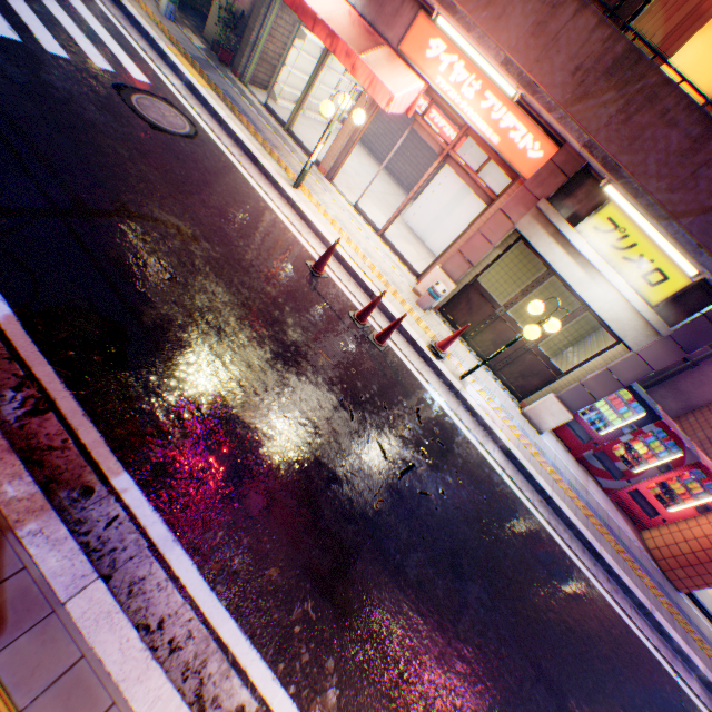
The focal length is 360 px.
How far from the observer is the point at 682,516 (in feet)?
26.6

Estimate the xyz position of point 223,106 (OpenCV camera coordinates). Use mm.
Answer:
(-3244, -6095, 8688)

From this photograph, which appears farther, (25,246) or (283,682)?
(25,246)

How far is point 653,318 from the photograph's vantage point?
6.74 meters

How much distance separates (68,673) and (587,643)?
22.4 ft

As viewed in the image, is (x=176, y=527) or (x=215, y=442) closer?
(x=176, y=527)

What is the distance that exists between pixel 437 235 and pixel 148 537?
11202 mm

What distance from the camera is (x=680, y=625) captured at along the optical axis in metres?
7.22

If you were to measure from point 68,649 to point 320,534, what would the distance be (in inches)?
87.6

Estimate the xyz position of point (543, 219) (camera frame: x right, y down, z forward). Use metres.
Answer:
(3.79, -2.76, 7.20)

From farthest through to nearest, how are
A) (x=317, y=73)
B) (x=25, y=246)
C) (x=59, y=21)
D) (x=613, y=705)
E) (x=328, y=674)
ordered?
(x=317, y=73)
(x=59, y=21)
(x=613, y=705)
(x=25, y=246)
(x=328, y=674)

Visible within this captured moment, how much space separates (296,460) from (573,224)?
23.0 feet

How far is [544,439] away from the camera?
8.56m

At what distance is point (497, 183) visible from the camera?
10.4m

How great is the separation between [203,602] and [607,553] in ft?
25.8

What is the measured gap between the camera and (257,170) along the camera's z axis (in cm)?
820

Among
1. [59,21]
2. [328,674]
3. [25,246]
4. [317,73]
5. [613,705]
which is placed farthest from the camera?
[317,73]

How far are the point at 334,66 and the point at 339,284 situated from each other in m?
9.58

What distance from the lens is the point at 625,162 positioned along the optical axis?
567 cm

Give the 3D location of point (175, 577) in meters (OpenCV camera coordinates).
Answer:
(-1.50, 1.84, 2.96)

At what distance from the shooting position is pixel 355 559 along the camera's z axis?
403cm

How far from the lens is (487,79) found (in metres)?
7.04

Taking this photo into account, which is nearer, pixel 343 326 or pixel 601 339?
pixel 343 326
